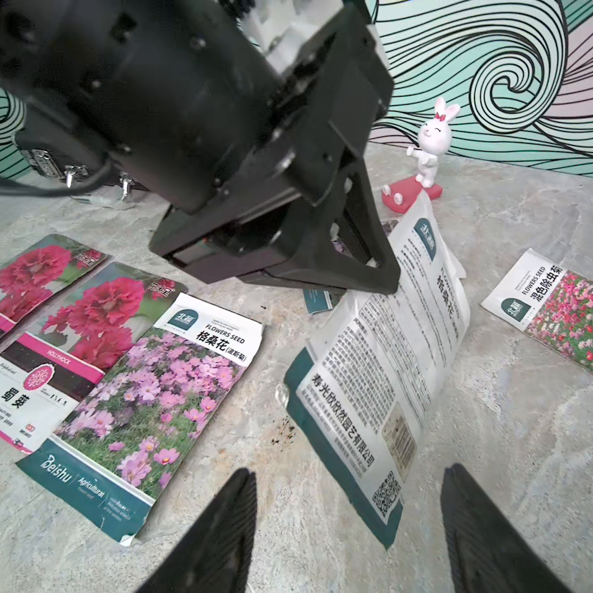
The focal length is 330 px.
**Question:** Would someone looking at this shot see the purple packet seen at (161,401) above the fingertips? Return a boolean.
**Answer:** True.

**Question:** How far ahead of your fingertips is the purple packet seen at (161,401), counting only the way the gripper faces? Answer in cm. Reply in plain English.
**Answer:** Looks like 14 centimeters.

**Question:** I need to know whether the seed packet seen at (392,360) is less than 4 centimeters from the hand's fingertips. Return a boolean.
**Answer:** False

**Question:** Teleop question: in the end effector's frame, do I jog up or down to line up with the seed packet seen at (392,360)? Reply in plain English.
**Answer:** Move the gripper down.

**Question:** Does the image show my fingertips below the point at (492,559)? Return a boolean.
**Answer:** False.

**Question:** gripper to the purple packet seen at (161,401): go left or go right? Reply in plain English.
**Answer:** left

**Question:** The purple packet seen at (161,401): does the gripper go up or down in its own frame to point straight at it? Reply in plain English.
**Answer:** Move down.

